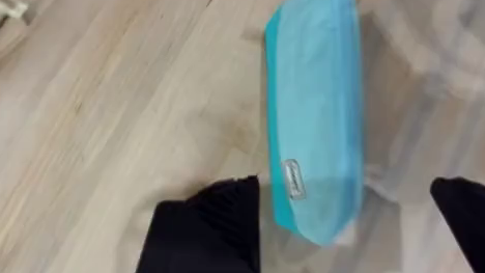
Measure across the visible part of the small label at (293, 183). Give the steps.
True span: about 3.5 cm
Opposite edges: (289, 159), (297, 200)
Apparent span = sqrt((297 - 289)^2 + (200 - 159)^2) = 42 px
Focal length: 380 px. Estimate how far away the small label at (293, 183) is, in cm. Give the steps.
Distance from the camera = focal length * true span / apparent span = 380 * 3.5 / 42 = 31.7 cm
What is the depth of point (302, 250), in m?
0.350
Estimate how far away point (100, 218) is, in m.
0.347
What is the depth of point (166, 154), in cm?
35.8
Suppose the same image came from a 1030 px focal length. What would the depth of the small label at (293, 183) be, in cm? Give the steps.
Distance from the camera = focal length * true span / apparent span = 1030 * 3.5 / 42 = 85.8 cm
